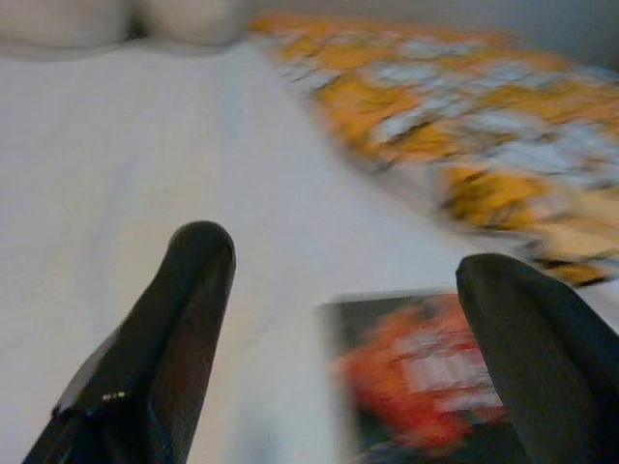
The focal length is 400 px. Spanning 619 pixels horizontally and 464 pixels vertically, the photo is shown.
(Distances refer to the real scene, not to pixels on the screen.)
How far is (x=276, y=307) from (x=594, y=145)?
0.54m

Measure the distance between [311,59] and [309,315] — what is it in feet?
2.04

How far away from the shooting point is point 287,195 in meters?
0.42

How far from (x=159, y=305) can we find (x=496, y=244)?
37.4 centimetres

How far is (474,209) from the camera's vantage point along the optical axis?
1.283 feet

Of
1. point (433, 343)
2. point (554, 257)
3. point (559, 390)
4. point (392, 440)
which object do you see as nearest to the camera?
point (559, 390)

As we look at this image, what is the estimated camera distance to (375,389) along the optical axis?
24.9 centimetres

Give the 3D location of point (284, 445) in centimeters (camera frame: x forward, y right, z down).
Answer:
(22.2, -1.6, 12.0)

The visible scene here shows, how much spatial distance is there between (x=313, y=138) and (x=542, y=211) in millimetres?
279

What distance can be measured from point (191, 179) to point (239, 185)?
52 millimetres

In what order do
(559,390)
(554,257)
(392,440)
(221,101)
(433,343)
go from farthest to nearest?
(221,101) → (554,257) → (433,343) → (392,440) → (559,390)

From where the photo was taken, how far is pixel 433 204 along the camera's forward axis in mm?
424

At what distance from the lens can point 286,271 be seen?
0.33 metres

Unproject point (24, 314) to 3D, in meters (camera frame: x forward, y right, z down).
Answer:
(0.277, -0.204, 0.057)

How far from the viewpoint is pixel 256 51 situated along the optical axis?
2.615 ft

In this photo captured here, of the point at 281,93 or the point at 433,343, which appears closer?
the point at 433,343

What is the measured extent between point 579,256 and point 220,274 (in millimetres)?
356

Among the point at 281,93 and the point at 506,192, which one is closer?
the point at 506,192

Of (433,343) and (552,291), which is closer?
(552,291)

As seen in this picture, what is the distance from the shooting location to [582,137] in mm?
578

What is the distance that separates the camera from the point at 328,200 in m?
0.41

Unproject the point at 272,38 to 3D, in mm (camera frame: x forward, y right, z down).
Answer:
(864, -91, -431)

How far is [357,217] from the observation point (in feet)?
1.30
